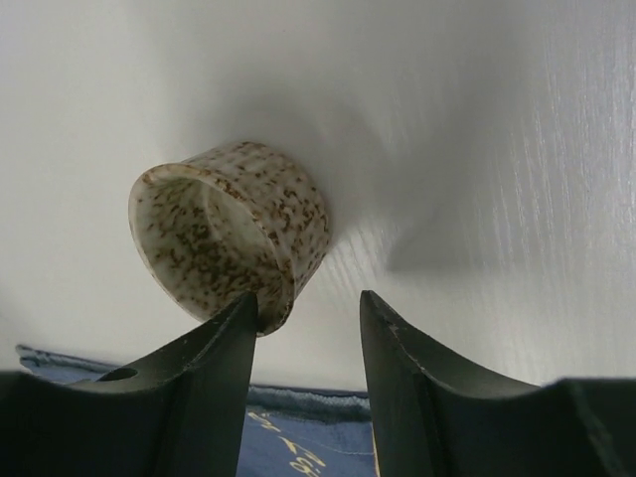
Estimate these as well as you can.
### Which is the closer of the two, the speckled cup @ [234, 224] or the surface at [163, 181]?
The surface at [163, 181].

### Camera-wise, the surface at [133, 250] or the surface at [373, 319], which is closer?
The surface at [373, 319].

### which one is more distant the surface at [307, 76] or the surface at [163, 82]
The surface at [163, 82].

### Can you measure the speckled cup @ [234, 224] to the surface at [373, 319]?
Approximately 3.0 in.

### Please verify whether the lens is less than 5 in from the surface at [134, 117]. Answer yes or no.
No.

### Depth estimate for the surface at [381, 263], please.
Approximately 6.0 in.

